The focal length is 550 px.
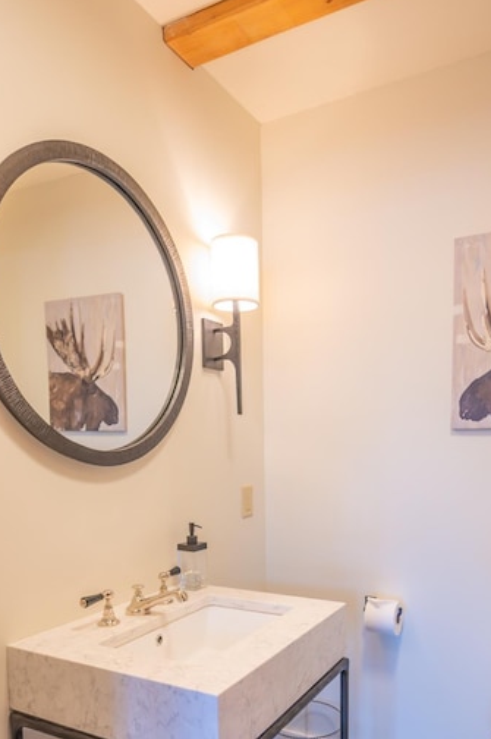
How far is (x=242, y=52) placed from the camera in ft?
6.70

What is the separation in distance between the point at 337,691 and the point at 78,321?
1583mm

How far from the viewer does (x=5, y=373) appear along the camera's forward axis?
1257mm

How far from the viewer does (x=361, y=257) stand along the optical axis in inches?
83.9

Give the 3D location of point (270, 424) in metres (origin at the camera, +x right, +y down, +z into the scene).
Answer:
(0.10, 0.24, 2.26)

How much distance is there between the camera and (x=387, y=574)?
1.94 m

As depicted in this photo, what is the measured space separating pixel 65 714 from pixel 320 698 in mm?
1125

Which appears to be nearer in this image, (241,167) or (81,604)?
(81,604)

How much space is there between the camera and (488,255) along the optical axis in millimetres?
1894

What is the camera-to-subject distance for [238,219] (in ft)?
7.24

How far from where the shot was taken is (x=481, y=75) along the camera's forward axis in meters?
2.01

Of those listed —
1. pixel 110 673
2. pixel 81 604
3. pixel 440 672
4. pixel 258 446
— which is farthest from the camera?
pixel 258 446

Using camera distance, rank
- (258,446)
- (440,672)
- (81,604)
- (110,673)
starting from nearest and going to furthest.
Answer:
(110,673), (81,604), (440,672), (258,446)

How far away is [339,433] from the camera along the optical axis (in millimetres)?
2103

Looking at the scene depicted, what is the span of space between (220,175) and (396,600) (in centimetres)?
164

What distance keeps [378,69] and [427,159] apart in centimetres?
34

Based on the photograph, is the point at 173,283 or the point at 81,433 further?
the point at 173,283

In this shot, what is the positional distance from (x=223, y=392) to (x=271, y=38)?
1.10m

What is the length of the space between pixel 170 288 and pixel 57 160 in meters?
0.47

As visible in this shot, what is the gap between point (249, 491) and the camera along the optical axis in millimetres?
2117

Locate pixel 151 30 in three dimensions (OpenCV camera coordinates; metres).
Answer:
(-0.27, -0.95, 1.87)

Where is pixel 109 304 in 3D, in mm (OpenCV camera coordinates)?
(-371, -157, 1598)

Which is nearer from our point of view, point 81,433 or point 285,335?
point 81,433
